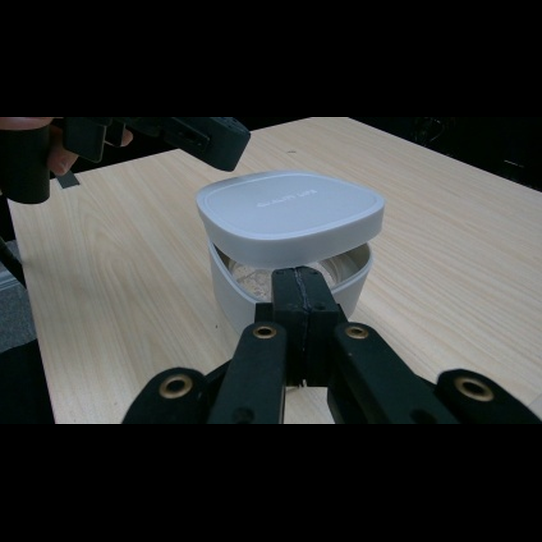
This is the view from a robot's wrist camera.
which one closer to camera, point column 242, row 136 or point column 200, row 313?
Point column 242, row 136.

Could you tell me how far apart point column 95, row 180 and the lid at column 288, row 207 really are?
35.4cm.

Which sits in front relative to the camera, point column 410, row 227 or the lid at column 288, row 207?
The lid at column 288, row 207.

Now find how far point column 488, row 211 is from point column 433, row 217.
8.2cm.

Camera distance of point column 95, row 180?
36.7cm.

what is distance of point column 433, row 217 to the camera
33.6cm.

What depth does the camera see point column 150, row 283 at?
24.8cm.

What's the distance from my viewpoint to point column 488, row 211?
35.2cm.

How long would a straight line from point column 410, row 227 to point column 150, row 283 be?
28.7cm.

